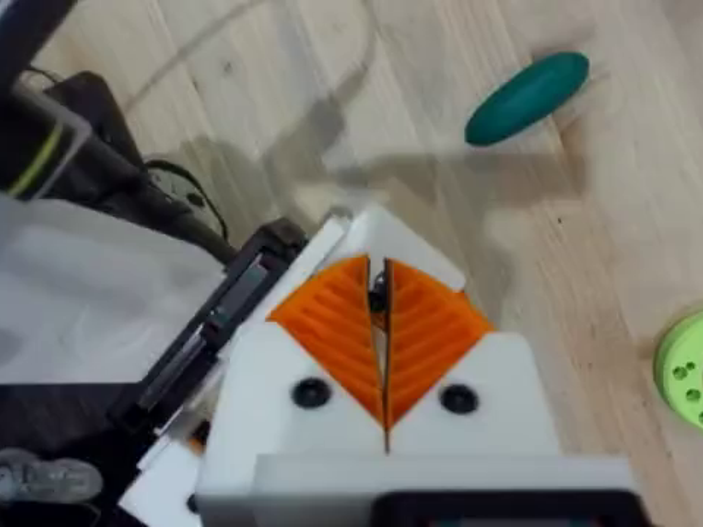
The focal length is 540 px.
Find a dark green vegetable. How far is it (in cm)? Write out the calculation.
Location: (529, 100)
Opposite edges: (467, 143), (584, 55)
Size in the image = sqrt((584 - 467)^2 + (143 - 55)^2) = 146 px
Real size: about 9.2 cm
Depth = focal length * real size / size in the image = 540 * 9.2 / 146 = 34.0 cm
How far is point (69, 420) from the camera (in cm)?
140.4
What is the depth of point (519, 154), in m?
0.382
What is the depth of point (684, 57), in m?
0.365
